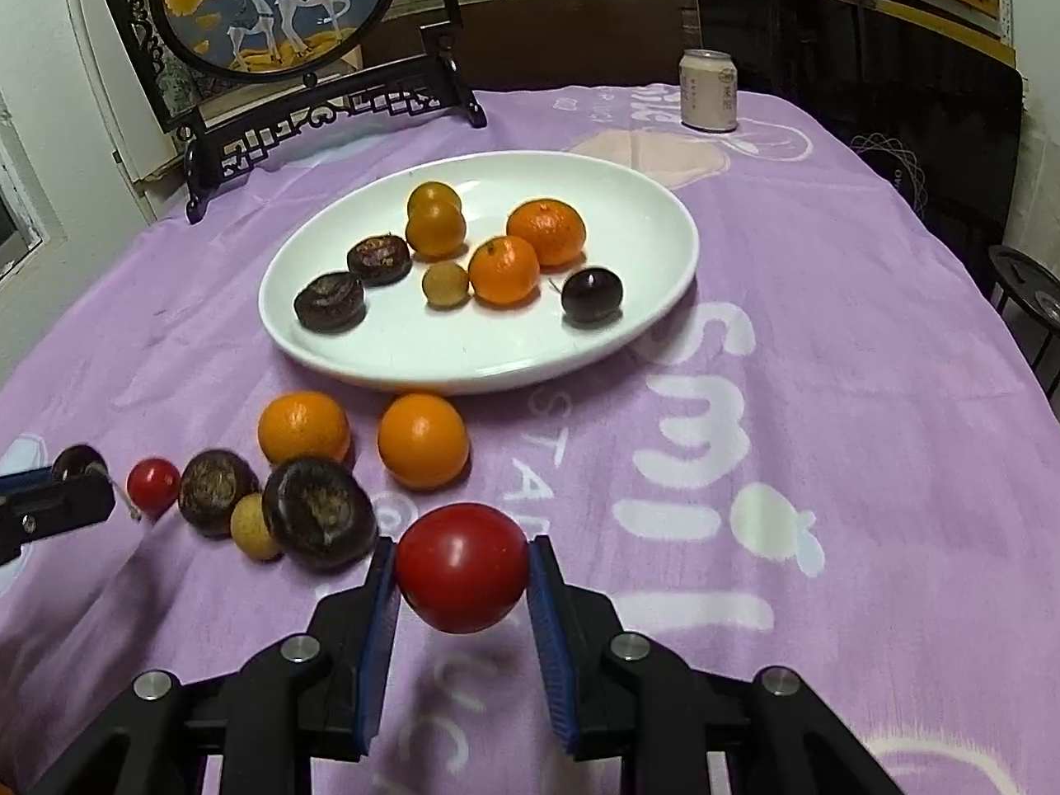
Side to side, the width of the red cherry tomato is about 3.0 centimeters.
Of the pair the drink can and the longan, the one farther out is the drink can.
